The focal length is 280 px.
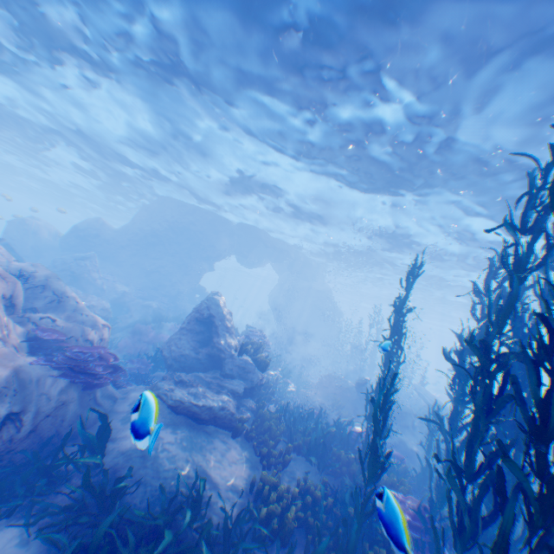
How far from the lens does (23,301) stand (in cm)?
985

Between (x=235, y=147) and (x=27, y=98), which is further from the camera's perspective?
(x=27, y=98)

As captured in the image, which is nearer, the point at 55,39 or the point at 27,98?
the point at 55,39

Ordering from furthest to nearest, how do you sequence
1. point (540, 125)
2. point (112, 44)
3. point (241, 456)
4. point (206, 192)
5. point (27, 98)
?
point (206, 192), point (27, 98), point (112, 44), point (540, 125), point (241, 456)

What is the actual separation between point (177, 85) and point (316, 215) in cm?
1239

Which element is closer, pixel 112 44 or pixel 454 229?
pixel 112 44

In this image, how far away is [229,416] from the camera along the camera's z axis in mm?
8273

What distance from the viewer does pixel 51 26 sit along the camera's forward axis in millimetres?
10852

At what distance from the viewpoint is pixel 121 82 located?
42.3ft

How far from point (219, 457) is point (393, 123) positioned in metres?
12.6

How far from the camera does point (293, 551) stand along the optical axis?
5.61 metres

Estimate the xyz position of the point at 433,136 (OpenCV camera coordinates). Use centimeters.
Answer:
(601, -541, 1065)

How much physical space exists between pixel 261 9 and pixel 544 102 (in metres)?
8.75

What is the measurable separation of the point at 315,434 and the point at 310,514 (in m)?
3.20

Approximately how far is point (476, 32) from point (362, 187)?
28.4 feet

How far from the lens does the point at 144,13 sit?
9172 mm

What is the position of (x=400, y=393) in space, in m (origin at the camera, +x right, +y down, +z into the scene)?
(9.94, 9.38, 22.31)

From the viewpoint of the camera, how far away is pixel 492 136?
32.4ft

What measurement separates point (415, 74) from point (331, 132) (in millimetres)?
4041

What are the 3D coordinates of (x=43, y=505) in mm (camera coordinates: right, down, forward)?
(-4185, 4091, 4969)

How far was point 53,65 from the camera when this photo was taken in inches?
516

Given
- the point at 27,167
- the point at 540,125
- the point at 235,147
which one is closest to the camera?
the point at 540,125

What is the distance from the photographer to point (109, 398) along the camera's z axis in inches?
320
